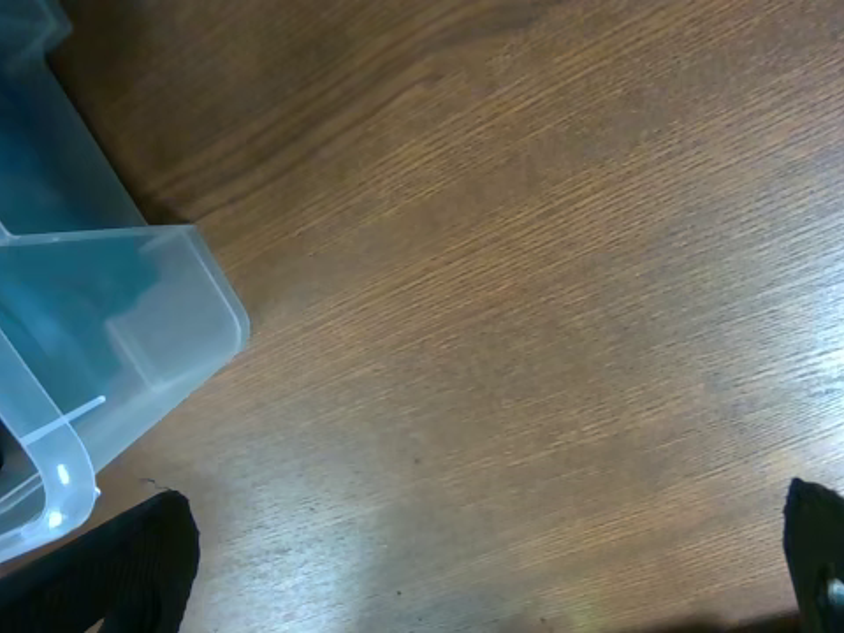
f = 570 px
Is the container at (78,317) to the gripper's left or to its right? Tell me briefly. The container at (78,317) is positioned to the gripper's left.
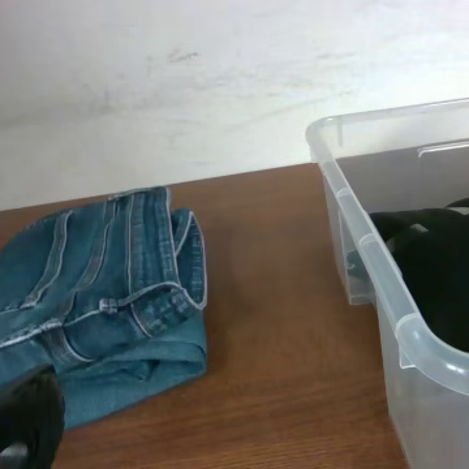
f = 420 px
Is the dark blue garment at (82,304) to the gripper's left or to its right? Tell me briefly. The dark blue garment at (82,304) is positioned to the gripper's left.
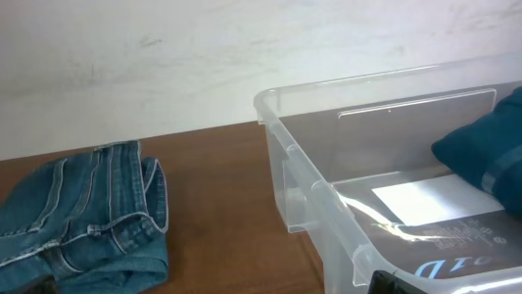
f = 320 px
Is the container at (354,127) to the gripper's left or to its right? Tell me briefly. The container at (354,127) is positioned to the gripper's right.
